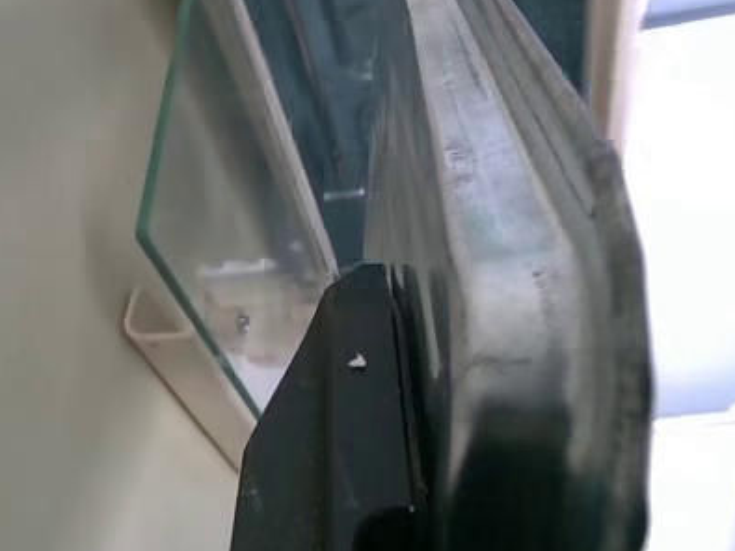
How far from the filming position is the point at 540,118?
0.221 ft

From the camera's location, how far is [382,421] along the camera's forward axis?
2.62 inches

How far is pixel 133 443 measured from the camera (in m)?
0.21

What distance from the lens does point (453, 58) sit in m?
0.08

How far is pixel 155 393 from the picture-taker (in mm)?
233

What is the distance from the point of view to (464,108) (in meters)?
0.07

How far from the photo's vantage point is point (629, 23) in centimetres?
30.0
